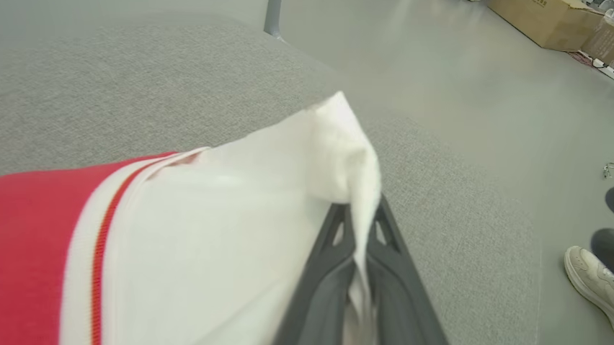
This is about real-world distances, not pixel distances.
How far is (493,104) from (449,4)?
1.163 metres

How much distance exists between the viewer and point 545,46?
2107 mm

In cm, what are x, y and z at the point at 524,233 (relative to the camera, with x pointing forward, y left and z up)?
(30.2, -20.0, -5.7)

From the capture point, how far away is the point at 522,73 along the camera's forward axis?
69.46 inches

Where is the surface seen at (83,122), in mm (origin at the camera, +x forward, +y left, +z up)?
(253, 150, 34)

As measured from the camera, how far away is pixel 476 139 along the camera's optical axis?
4.044 ft

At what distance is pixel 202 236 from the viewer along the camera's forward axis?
0.712 ft

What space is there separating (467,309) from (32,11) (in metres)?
0.715

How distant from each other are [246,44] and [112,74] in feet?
0.499

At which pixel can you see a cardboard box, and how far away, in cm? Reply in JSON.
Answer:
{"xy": [543, 9], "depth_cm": 203.9}

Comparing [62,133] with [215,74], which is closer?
[62,133]

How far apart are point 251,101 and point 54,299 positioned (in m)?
0.201

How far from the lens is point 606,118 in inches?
64.37

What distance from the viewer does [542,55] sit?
2.058 meters

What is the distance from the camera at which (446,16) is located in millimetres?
2085

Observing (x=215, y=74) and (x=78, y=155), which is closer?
(x=78, y=155)

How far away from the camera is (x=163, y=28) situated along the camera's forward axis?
1.268ft

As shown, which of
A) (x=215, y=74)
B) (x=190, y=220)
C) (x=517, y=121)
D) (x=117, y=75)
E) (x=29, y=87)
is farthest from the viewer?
(x=517, y=121)
